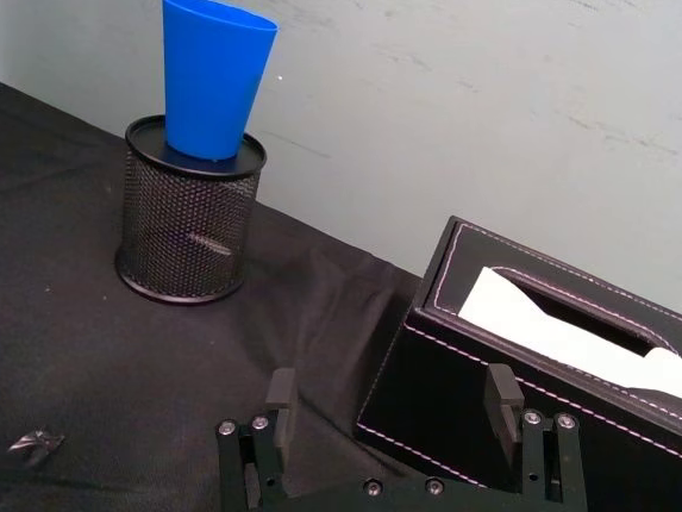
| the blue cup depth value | 0.247 m |
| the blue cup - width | 0.050 m |
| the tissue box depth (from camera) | 0.210 m |
